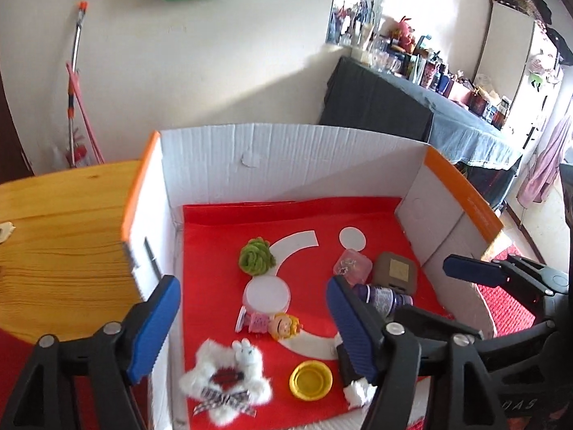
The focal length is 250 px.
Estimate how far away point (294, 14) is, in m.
0.978
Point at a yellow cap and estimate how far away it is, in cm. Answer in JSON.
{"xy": [311, 380], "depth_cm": 15.4}
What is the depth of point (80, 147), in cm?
116.4
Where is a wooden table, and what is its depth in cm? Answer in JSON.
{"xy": [49, 237], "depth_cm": 23.4}
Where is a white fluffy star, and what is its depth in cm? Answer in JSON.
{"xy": [226, 381], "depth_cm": 14.4}
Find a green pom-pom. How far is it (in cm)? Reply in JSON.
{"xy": [256, 256], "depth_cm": 21.5}
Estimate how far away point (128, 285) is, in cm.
21.0
